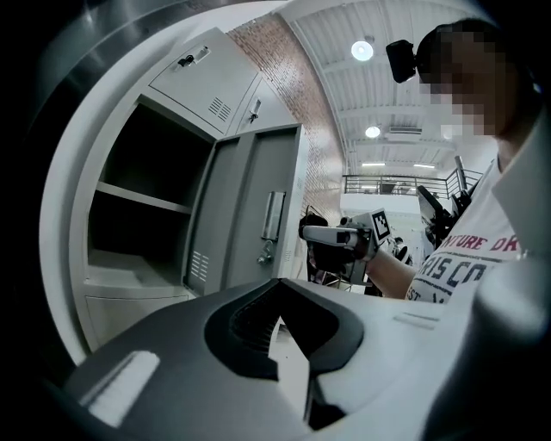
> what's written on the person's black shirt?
the shirt is actually white, with partly visible red and dark lettering.
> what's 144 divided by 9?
16
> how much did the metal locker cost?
there's no way to tell the locker's price from the photo.
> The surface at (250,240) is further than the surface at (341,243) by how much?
approximately 3.4 cm
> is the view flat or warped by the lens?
warped, like a fisheye with dark corners
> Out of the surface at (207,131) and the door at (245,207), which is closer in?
the door at (245,207)
